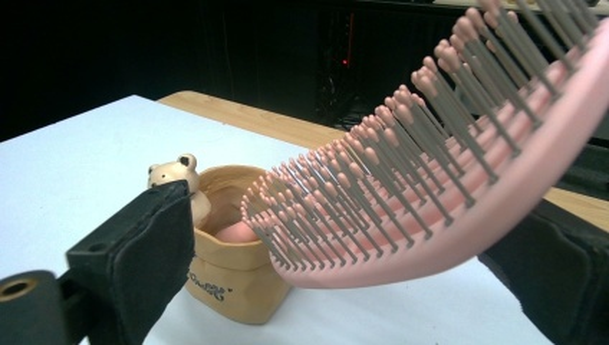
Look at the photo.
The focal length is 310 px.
- Does point <125, 145> fall at a range of less than 80 cm from the camera?
- Yes
- How far into the scene is point <424, 51>, counting from the camera, in cm?
- 143.6 cm
- How far into the scene is point <35, 147>, counting from the camera, in cm?
- 37.5 cm
- How much is the distance from point <35, 147> to point <125, 145>, in cm?
- 10.6 cm
- What's the z-distance of point <144, 56> from the camera, in cm?
- 116.6 cm
- If I drew a straight line from point <214, 30> to point <361, 19>, how long would it be, in cm?
- 86.4 cm
- Give the depth of point <102, 82> relative to the camera. In cm, please.
- 106.7 cm
